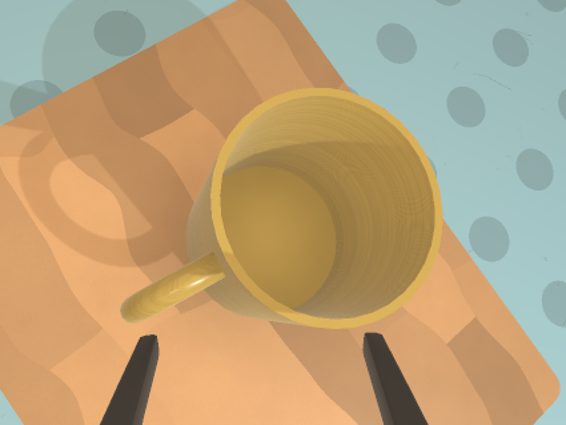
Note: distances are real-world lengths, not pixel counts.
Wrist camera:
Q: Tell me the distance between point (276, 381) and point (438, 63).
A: That's roughly 210 millimetres.
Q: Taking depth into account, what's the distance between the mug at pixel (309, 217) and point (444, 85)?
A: Roughly 124 millimetres.
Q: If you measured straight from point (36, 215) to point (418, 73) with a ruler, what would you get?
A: I get 228 millimetres.
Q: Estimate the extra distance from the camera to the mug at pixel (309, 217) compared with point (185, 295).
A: About 97 millimetres further away.
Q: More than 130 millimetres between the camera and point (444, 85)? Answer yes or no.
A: Yes.
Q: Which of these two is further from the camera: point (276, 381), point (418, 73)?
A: Probably point (418, 73).
